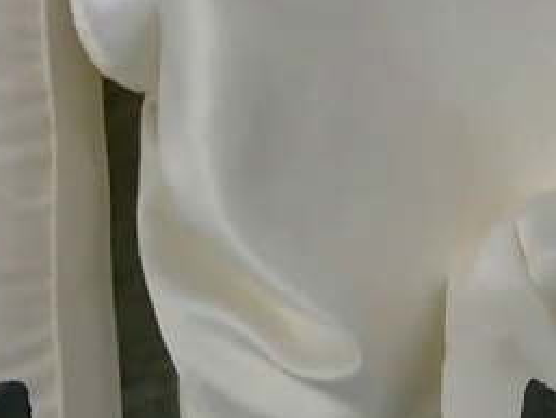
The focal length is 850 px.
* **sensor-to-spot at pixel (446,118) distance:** 0.24 m
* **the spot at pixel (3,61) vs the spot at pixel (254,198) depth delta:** 0.07 m
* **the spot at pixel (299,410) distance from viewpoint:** 0.26 m
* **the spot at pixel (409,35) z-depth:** 0.24 m
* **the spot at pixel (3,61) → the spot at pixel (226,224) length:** 0.12 m
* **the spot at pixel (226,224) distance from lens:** 0.24 m
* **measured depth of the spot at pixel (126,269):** 0.34 m
